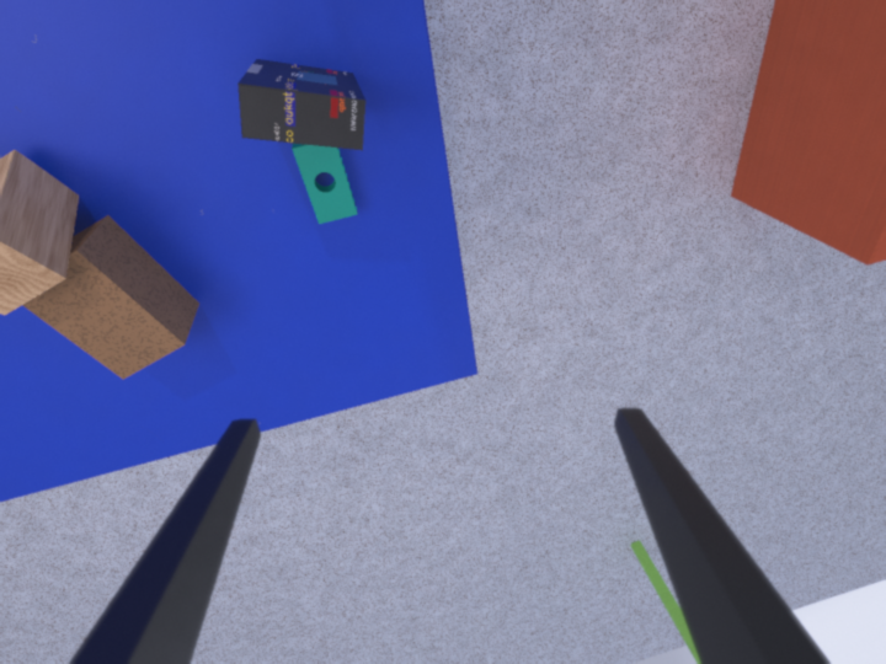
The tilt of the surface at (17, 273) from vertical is 72°.
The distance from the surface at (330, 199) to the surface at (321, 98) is 0.127 metres.
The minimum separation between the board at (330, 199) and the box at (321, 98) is 0.016 metres.
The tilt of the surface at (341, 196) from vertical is 90°.
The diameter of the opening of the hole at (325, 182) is 0.016 metres.
